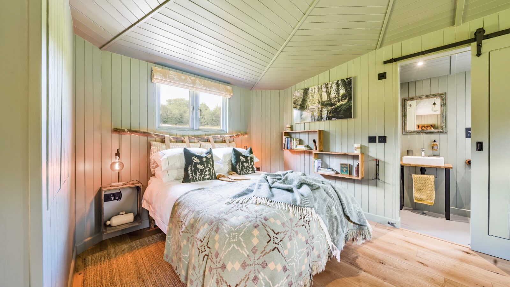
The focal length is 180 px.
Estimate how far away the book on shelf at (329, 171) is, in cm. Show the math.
Edge pixels: (317, 170), (337, 171)
Physical span ≈ 34.4 cm
Span in the image = sqrt((337 - 317)^2 + (171 - 170)^2) = 20 px
Distance = focal length * physical span / span in the image = 180 * 34.4 / 20 = 309.6 cm
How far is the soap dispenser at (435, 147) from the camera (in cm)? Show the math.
Edge pixels: (435, 139), (435, 156)
Physical span ≈ 30.1 cm
Span in the image = 156 - 139 = 17 px
Distance = focal length * physical span / span in the image = 180 * 30.1 / 17 = 318.7 cm
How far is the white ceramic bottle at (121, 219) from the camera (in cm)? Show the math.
Edge pixels: (105, 222), (133, 215)
Physical span ≈ 35.8 cm
Span in the image = sqrt((133 - 105)^2 + (222 - 215)^2) = 29 px
Distance = focal length * physical span / span in the image = 180 * 35.8 / 29 = 222.2 cm
